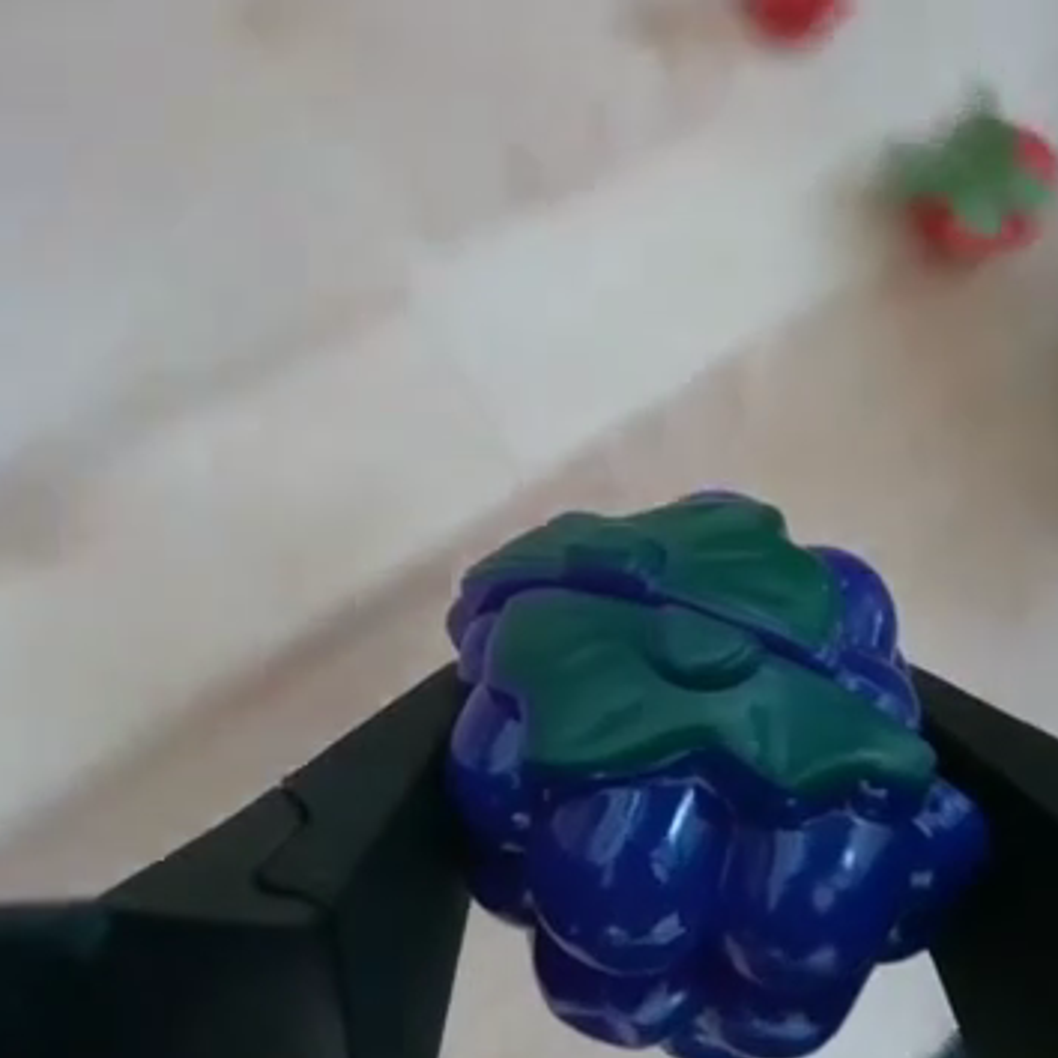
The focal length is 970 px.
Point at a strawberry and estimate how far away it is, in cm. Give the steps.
Position in the image: (975, 180)
Edges: (949, 136), (1021, 246)
Apparent size = sqrt((1021 - 949)**2 + (246 - 136)**2) = 131 px
Real size ~ 3.3 cm
Depth = focal length * real size / apparent size = 970 * 3.3 / 131 = 24.4 cm
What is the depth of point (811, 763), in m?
0.073
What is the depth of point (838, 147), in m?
0.242
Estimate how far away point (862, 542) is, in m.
0.243
